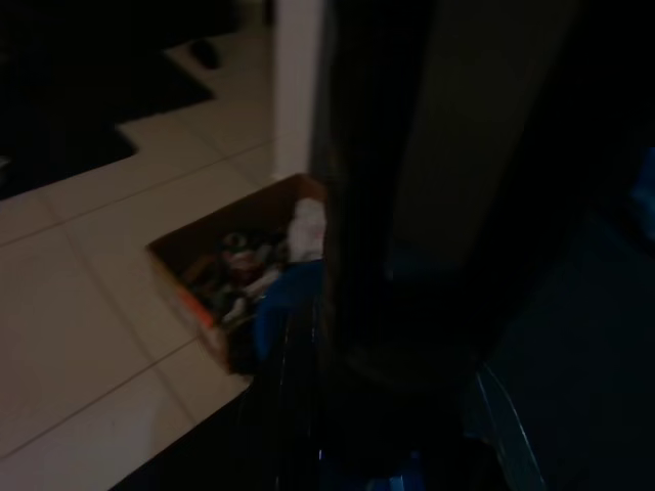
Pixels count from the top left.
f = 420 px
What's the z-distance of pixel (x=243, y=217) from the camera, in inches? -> 38.2 inches
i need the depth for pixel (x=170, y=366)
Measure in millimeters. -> 825 millimeters
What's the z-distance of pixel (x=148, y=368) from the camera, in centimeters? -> 81.9 centimeters
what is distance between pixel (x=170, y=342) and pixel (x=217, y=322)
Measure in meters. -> 0.133 meters
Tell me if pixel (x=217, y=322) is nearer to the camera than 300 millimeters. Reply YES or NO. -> NO
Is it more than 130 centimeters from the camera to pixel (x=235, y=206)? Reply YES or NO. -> NO
